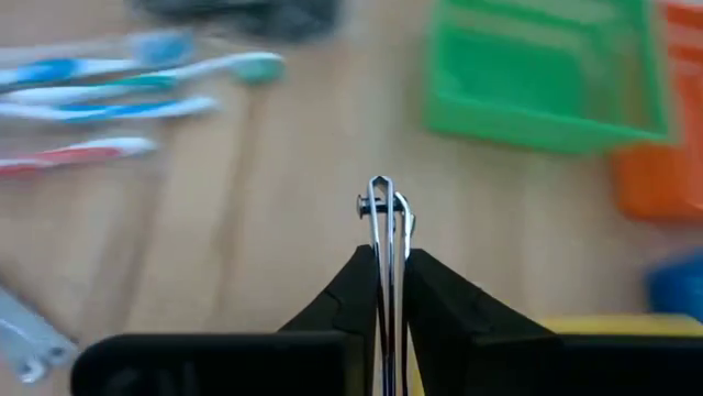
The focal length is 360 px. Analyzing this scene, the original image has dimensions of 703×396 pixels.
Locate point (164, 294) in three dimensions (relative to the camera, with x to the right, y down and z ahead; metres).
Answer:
(-0.103, 0.051, 0.195)

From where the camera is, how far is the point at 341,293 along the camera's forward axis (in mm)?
74

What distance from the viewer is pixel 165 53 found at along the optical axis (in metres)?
0.222

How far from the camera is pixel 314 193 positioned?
0.223m

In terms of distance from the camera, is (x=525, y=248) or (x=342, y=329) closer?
(x=342, y=329)

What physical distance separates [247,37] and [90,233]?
0.155m

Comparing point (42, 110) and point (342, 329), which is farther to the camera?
point (42, 110)

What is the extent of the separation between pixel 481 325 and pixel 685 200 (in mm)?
236

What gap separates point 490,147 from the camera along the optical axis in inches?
9.87

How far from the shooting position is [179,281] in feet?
0.648

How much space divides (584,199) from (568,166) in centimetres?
2.6

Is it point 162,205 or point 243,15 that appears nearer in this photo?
point 162,205

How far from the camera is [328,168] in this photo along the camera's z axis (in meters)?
0.229

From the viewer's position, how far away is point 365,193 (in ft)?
0.749

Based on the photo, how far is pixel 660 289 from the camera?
230 mm

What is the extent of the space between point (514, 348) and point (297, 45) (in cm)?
24.8

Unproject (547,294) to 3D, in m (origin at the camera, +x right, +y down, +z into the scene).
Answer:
(0.126, 0.060, 0.229)
